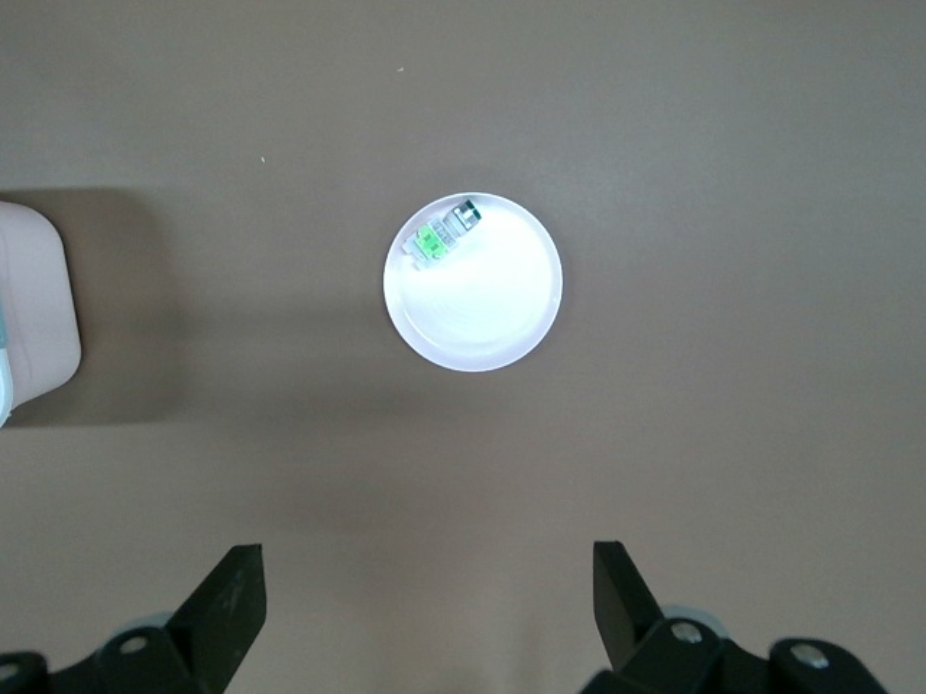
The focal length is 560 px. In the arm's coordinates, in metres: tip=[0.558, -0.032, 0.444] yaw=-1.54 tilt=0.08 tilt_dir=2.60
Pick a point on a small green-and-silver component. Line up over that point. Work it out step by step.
Small green-and-silver component: pixel (436, 237)
Going straight down, the gripper lands at: (468, 330)
Offset right in the image: about -0.030 m
Offset up in the image: about 0.097 m
Image right, in the arm's axes = (cos(yaw), sin(yaw)) = (cos(-1.54), sin(-1.54)) = (0.031, -1.000)
Image up, in the arm's axes = (-sin(yaw), cos(yaw)) = (1.000, 0.031)
Move = offset right * image right + offset up * image up = -0.030 * (0.031, -1.000) + 0.097 * (1.000, 0.031) = (0.096, 0.033) m
Target = tip + move = (0.558, -0.032) + (0.096, 0.033) = (0.654, 0.001) m
Length of the move = sqrt(0.096^2 + 0.033^2) = 0.102 m
Lined up before the move (within 0.02 m)? 0.102 >= 0.02, so no
